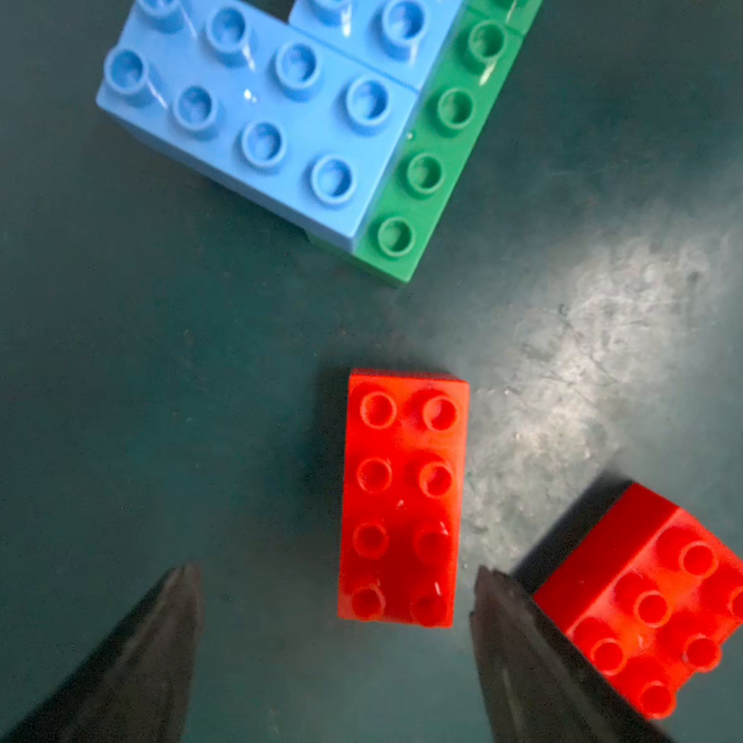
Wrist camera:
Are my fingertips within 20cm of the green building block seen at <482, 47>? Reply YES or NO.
YES

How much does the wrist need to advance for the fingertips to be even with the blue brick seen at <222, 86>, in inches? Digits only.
1.6

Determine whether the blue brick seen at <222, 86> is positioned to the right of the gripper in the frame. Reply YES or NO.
NO

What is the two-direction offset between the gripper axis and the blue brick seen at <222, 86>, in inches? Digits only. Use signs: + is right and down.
[-1.0, -3.8]

